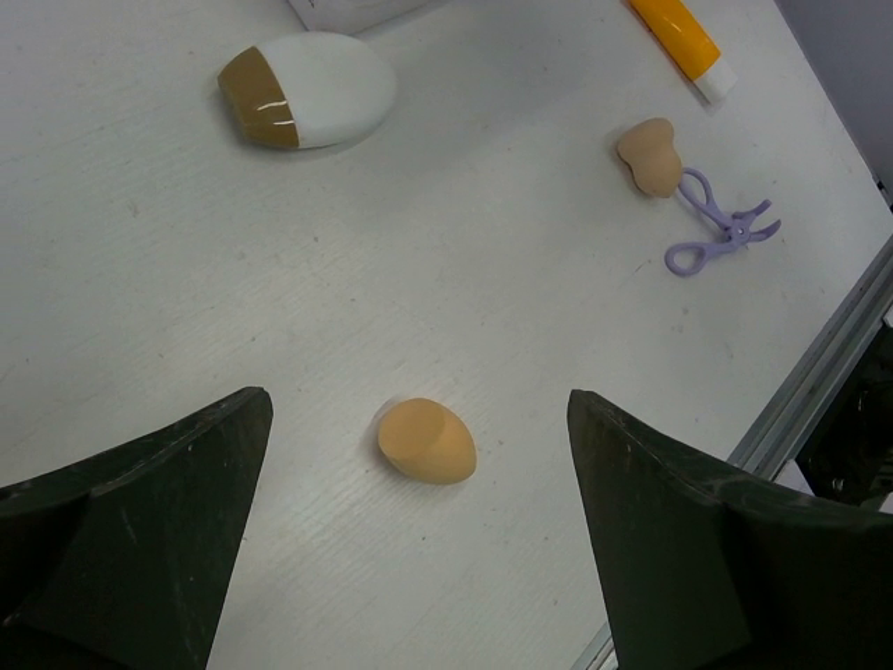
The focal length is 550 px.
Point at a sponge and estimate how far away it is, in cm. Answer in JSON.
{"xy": [426, 441], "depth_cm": 27.1}
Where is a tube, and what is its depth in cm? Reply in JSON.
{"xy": [681, 35], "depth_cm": 43.6}
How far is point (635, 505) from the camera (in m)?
0.099
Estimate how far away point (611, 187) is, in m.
0.399
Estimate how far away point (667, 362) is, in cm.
39.6
